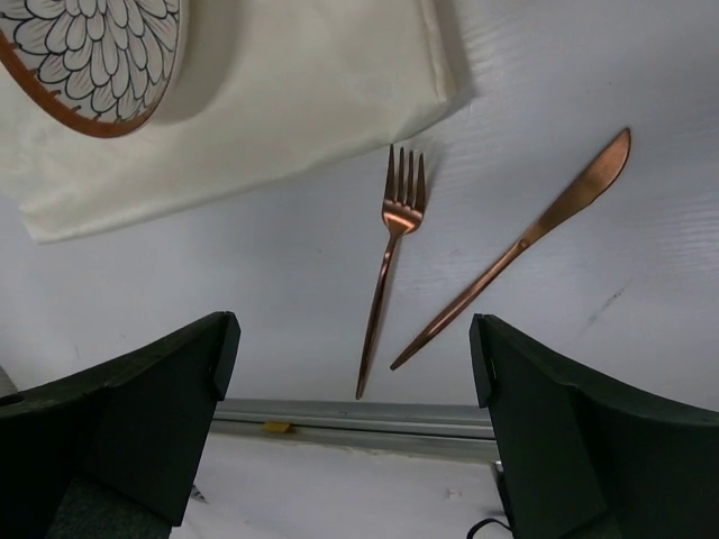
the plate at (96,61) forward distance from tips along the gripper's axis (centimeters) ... 23.5
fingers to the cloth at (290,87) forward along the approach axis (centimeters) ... 16.9
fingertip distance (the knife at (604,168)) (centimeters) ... 15.3
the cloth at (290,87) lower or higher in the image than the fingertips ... higher
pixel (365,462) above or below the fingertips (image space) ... below
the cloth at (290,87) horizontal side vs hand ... left
